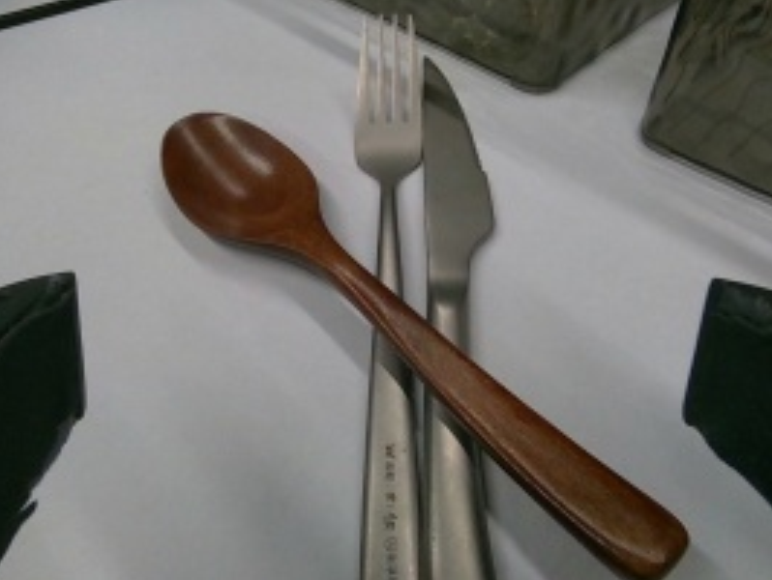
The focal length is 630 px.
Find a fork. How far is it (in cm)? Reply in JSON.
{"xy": [390, 71], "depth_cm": 24.7}
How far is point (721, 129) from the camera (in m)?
0.187
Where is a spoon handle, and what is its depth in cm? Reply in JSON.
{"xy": [602, 508], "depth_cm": 11.8}
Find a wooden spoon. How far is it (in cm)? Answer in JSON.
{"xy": [239, 181], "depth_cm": 19.0}
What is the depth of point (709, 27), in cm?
17.5
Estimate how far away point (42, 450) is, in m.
0.079
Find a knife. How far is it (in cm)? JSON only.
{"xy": [445, 477], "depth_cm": 13.8}
